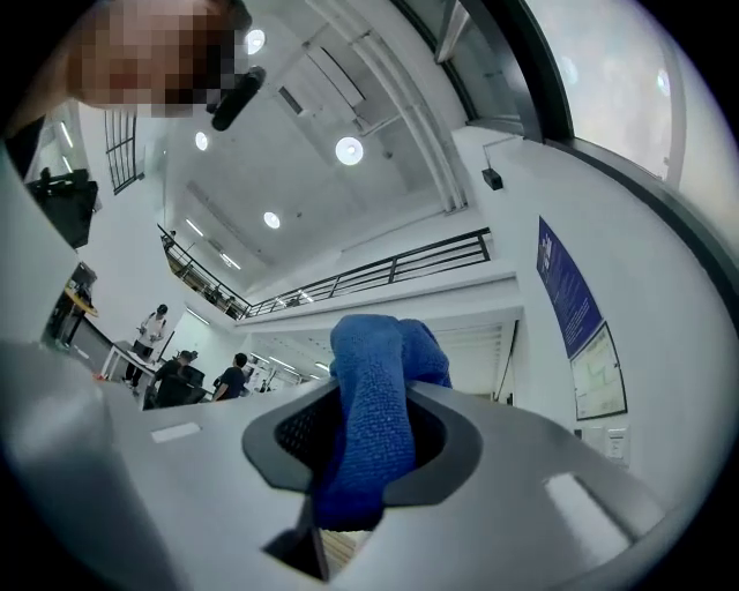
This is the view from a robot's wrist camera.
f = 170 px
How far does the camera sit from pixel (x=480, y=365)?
Estimated at 9.3 ft.

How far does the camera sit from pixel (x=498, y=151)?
Estimated at 2.2 ft.

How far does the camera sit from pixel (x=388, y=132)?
Estimated at 9.3 ft.

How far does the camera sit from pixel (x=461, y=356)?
Estimated at 8.9 ft.

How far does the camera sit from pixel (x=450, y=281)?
Estimated at 5.2 ft.

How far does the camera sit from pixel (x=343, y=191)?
Estimated at 13.1 ft.

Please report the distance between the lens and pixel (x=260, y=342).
Close to 15.5 ft.

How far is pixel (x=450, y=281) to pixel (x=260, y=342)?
Roughly 17.7 ft.

